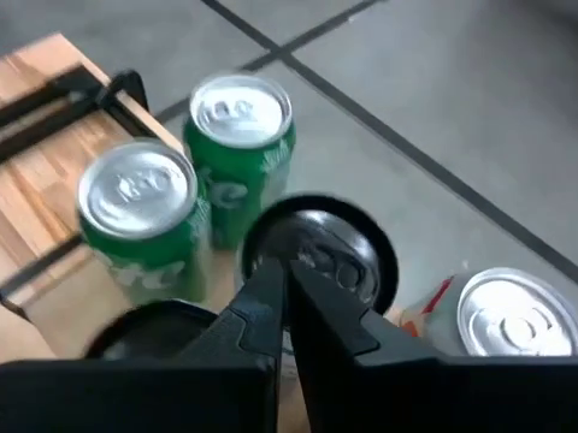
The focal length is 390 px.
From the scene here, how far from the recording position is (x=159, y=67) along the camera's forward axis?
1.75m

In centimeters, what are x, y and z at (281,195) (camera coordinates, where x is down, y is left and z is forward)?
(-1.4, 0.6, 25.1)

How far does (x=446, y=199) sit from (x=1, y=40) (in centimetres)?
212.2

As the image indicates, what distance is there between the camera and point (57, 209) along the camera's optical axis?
44.8cm

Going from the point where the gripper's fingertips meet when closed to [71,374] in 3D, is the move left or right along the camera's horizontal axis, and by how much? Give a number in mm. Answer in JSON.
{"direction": "left", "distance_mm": 20}

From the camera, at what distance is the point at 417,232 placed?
4.926ft

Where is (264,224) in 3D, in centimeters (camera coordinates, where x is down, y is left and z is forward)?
(0.3, 0.9, 13.7)

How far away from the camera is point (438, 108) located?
184.7 centimetres

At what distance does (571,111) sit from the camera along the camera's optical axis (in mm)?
1936

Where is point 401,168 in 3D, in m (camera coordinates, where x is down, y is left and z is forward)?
(-0.196, -0.457, 1.643)

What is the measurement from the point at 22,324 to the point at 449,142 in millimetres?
1730

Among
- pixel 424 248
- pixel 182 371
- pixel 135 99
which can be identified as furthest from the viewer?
pixel 424 248

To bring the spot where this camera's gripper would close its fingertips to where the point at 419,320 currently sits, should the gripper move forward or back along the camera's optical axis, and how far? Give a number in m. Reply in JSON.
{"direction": "forward", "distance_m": 0.079}

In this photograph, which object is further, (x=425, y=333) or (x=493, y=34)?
(x=493, y=34)

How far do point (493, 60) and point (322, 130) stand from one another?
1060 millimetres

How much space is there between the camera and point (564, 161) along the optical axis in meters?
1.77

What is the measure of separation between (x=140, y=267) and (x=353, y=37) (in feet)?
6.96

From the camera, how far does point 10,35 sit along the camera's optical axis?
5.706 ft

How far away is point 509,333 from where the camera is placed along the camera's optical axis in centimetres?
16.8

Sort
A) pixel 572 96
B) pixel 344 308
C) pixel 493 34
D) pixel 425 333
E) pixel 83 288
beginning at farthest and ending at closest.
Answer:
pixel 493 34
pixel 572 96
pixel 83 288
pixel 425 333
pixel 344 308

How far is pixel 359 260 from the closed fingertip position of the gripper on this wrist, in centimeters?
3.5

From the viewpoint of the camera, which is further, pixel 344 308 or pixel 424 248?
pixel 424 248

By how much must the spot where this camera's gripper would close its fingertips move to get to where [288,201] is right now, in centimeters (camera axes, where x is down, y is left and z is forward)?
(-2.3, 0.1, 3.1)

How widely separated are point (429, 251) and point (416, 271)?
0.10 metres

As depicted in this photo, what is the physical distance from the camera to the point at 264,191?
0.22 m

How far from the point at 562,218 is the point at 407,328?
174.6 cm

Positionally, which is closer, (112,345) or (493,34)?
(112,345)
